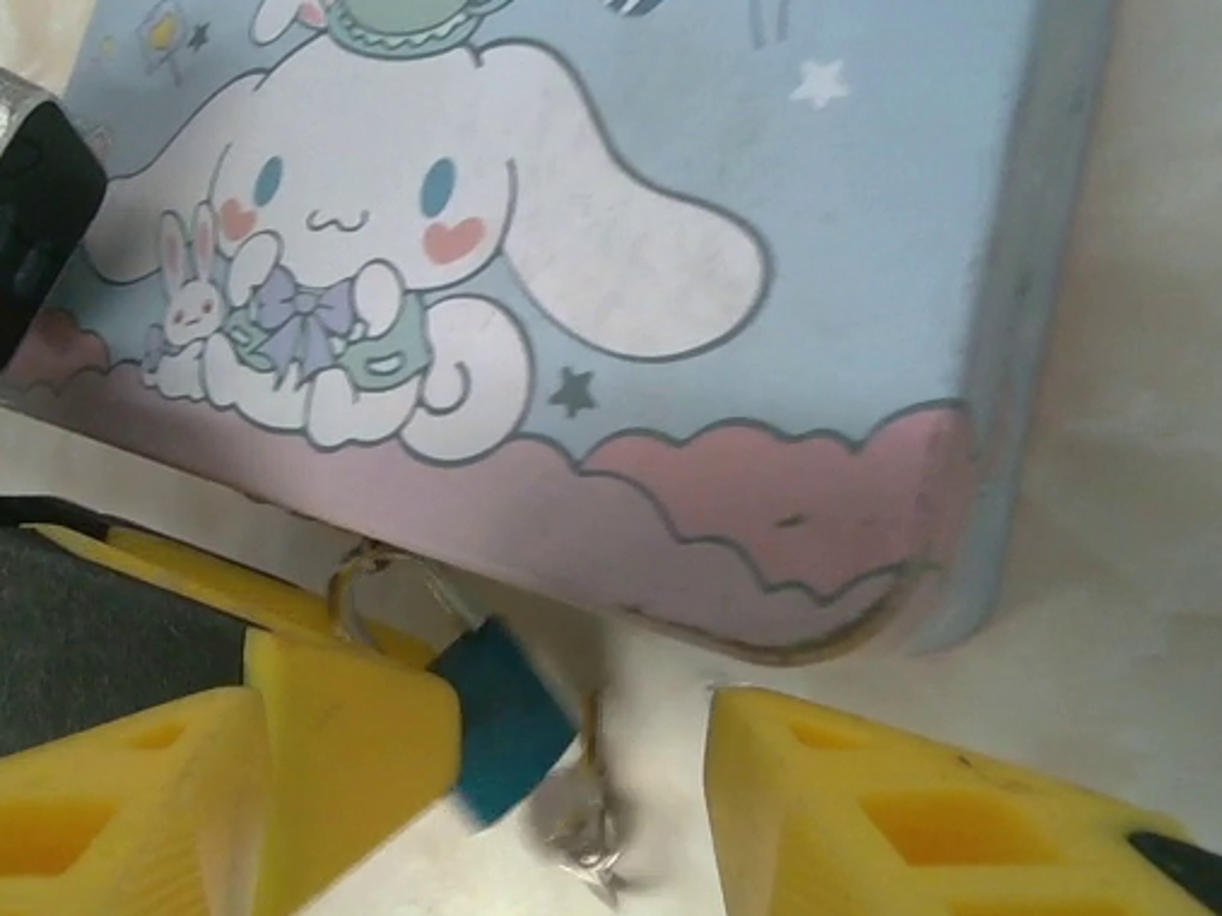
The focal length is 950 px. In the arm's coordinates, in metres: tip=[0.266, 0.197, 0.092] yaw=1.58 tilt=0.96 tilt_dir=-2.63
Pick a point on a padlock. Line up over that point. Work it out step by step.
Padlock: at (517, 726)
Going straight down, the gripper lands at: (541, 733)
Gap right in the picture ≈ -0.027 m
Gap up in the picture ≈ 0.000 m
Picture right, in the arm's axes = (cos(yaw), sin(yaw)) = (cos(1.58), sin(1.58)) = (-0.009, 1.000)
Picture up, in the arm's axes = (-sin(yaw), cos(yaw)) = (-1.000, -0.009)
Move = gap right × picture right + gap up × picture up = -0.027 × (-0.009, 1.000) + 0.000 × (-1.000, -0.009) = (0.000, -0.027) m
Target = tip + move = (0.266, 0.197) + (0.000, -0.027) = (0.266, 0.170) m
Length of the move = √(0.000² + (-0.027)²) = 0.027 m
Already lined up (within 0.02 m)? 0.027 ≥ 0.02, so no
